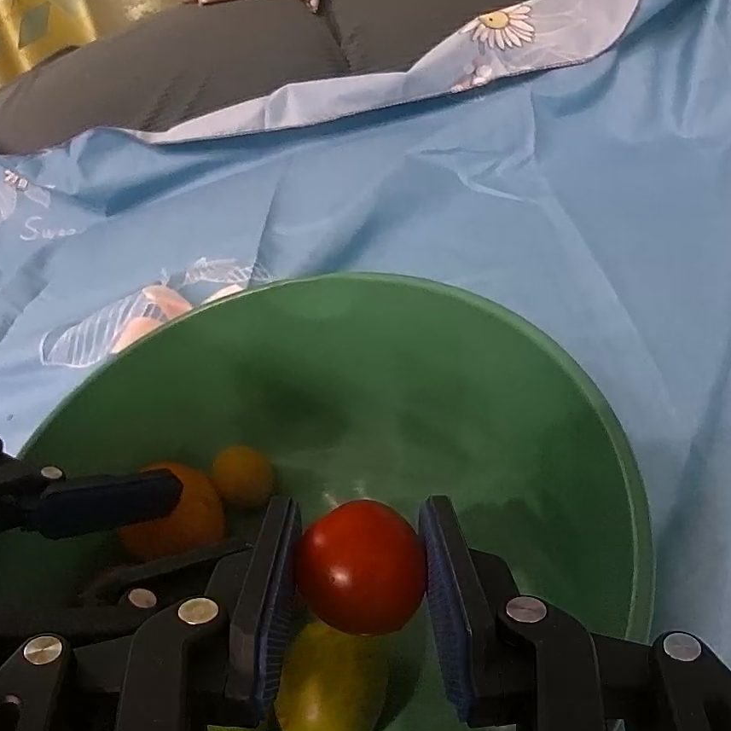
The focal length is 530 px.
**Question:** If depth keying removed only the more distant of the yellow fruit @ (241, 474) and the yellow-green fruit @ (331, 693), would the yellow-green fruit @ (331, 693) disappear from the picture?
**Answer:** No.

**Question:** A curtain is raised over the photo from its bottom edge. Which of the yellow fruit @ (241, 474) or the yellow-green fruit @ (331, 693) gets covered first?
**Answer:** The yellow-green fruit.

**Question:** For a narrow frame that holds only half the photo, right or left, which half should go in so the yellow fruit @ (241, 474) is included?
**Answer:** Left.

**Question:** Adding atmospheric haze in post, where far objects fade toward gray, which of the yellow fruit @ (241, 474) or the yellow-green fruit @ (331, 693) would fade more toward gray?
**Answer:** The yellow fruit.

